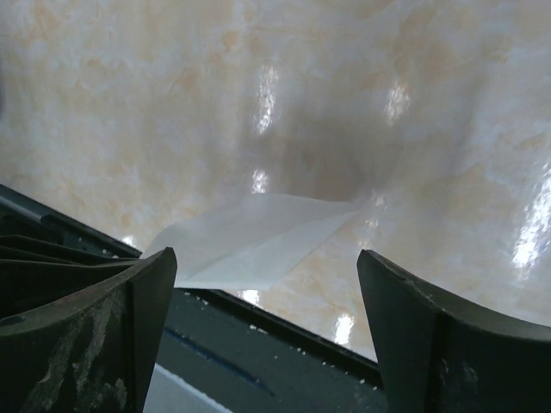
Euclidean distance the surface at [373, 23] to the surface at [393, 290] = 6.2 in.
the surface at [373, 23] depth from viewpoint = 7.5 in.
camera range to the surface at [331, 53] = 8.1 in.
camera depth of the surface at [393, 290] = 4.2 in.
sensor-to-surface at [420, 193] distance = 8.0 in.
